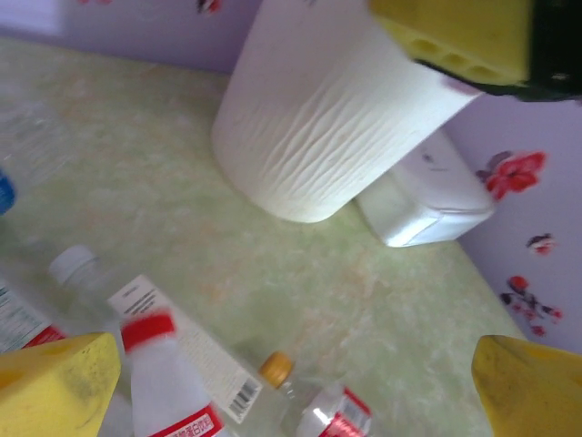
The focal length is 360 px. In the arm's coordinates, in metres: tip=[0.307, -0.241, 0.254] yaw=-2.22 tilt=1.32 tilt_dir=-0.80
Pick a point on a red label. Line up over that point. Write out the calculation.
Red label: at (205, 423)
Spot straight below the gripper: (161, 433)
Gap right in the image ~ 0.019 m
Gap up in the image ~ 0.006 m
Image right, in the arm's axes = (cos(yaw), sin(yaw)) = (cos(-2.22), sin(-2.22)) = (-0.605, -0.797)
Image up, in the arm's axes = (-sin(yaw), cos(yaw)) = (0.797, -0.605)
Move = gap right * image right + gap up * image up = 0.019 * (-0.605, -0.797) + 0.006 * (0.797, -0.605) = (-0.007, -0.019) m
Goal = tip + move = (0.307, -0.241) + (-0.007, -0.019) = (0.300, -0.260) m
Length of the move = sqrt((-0.007)**2 + (-0.019)**2) = 0.02025 m
Lined up before the move (within 0.02 m)? 0.02025 >= 0.02, so no
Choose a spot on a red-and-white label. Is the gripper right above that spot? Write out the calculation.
Red-and-white label: at (352, 419)
Spot straight below the gripper: (161, 433)
Gap right in the image ~ 0.155 m
Gap up in the image ~ 0.039 m
Image right, in the arm's axes = (cos(yaw), sin(yaw)) = (cos(-2.22), sin(-2.22)) = (-0.605, -0.797)
Image up, in the arm's axes = (-sin(yaw), cos(yaw)) = (0.797, -0.605)
Move = gap right * image right + gap up * image up = 0.155 * (-0.605, -0.797) + 0.039 * (0.797, -0.605) = (-0.063, -0.147) m
Goal = tip + move = (0.307, -0.241) + (-0.063, -0.147) = (0.244, -0.388) m
Length of the move = sqrt((-0.063)**2 + (-0.147)**2) = 0.160 m
Lined up (within 0.02 m)? 0.160 >= 0.02, so no
